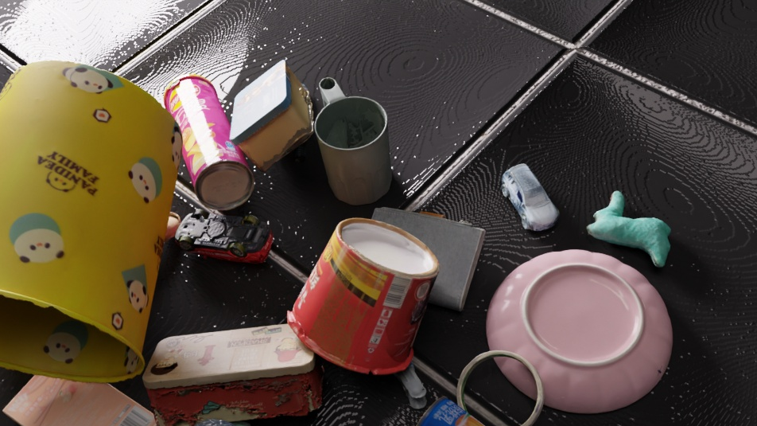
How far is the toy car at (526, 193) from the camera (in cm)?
85.4
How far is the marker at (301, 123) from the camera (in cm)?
96.2
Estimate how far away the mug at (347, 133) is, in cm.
87.8
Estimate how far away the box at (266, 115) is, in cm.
88.5
